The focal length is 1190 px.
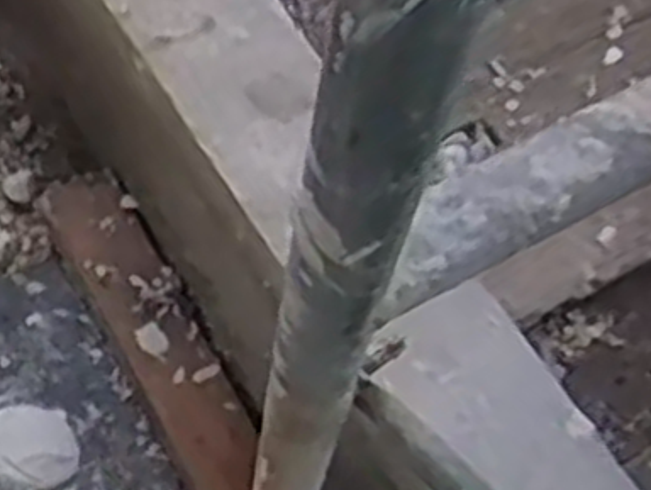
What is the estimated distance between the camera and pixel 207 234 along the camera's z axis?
871 mm

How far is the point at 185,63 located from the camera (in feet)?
2.74

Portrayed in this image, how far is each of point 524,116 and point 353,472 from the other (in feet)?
2.71

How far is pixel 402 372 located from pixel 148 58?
286mm

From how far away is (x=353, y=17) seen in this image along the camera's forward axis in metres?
0.32

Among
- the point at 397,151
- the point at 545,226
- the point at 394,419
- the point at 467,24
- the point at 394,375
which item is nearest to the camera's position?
the point at 467,24

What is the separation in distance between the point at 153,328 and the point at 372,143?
62.2 centimetres

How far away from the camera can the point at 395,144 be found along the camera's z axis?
358 millimetres

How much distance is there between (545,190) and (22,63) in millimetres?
699

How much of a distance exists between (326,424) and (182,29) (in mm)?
375

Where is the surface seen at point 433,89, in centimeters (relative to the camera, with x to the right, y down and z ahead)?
(2.9, -4.2, 33.5)

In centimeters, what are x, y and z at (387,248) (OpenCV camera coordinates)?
(2.1, 0.1, 42.6)

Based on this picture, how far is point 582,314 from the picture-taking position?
4.701ft

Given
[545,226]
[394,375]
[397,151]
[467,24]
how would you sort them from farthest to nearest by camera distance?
[394,375], [545,226], [397,151], [467,24]

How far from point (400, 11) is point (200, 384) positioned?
666 mm

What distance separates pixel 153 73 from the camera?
0.83 metres

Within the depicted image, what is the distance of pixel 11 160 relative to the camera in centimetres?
106.6

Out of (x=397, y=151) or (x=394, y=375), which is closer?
(x=397, y=151)

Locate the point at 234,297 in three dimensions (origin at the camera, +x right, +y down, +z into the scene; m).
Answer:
(-0.067, 0.039, 0.877)

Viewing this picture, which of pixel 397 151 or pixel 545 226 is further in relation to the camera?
pixel 545 226

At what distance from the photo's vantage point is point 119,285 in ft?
3.15

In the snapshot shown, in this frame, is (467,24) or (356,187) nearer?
(467,24)

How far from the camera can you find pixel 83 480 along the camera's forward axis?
0.91 metres
